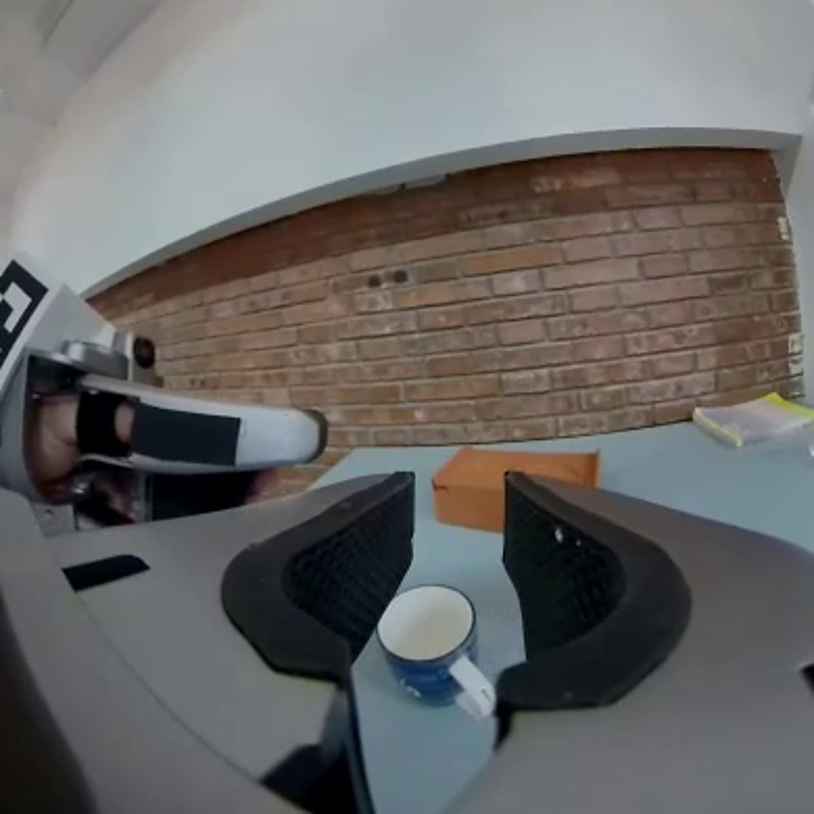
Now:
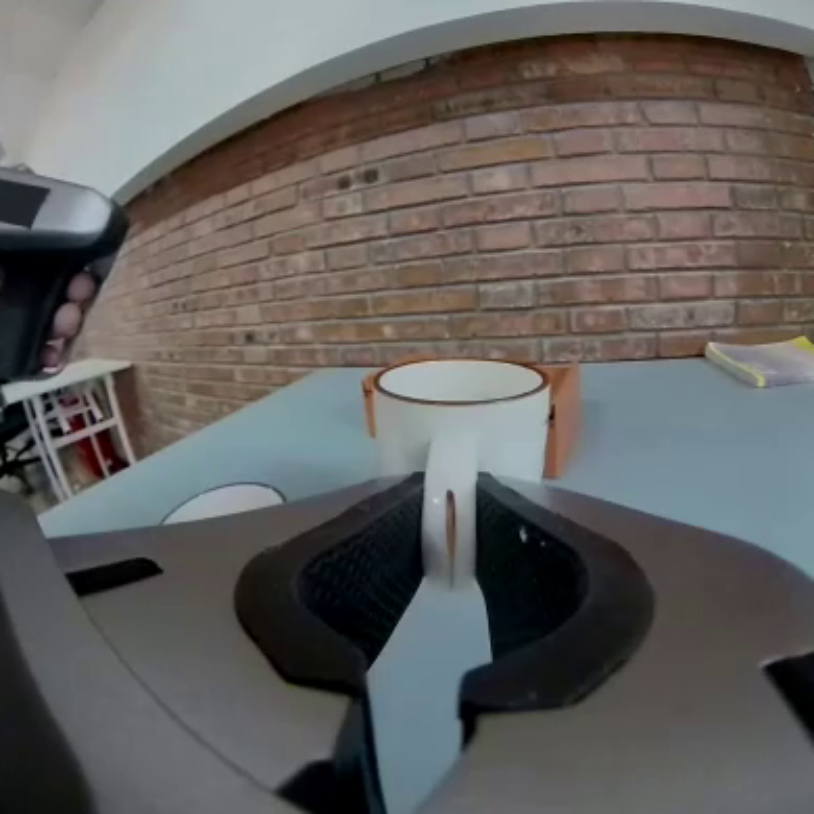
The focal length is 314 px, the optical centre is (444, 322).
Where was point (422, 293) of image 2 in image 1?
[451, 382]
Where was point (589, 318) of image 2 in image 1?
[596, 397]
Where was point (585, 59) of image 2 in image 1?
[586, 174]
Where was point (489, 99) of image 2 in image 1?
[505, 211]
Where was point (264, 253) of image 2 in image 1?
[292, 340]
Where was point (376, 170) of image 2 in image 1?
[405, 271]
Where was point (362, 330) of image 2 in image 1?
[394, 414]
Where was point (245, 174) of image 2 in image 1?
[270, 262]
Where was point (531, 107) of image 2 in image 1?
[541, 219]
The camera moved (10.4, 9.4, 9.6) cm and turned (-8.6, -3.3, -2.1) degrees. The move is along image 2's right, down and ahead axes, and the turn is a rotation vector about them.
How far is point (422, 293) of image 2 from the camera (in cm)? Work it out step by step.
Same point in image 1: (451, 382)
Lens distortion: small
Corrected for the turn = (451, 382) rotated by (8.6, 3.3, 2.1) degrees = (468, 335)
Disparity in x = 468 - 422 = 46 px
Pixels from centre = 468 - 444 = 24 px
Depth = (focal length * move right - pixels from centre * move ahead) / disparity = (314 * 10.4 - 24 * 9.6) / 46 = (3265.6 - 230.4) / 46 = 3035.2 / 46 = 66.0 cm
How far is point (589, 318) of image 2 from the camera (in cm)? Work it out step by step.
Same point in image 1: (596, 397)
Lens distortion: too large to triangulate
Depth by eye ≈ 57.8 cm
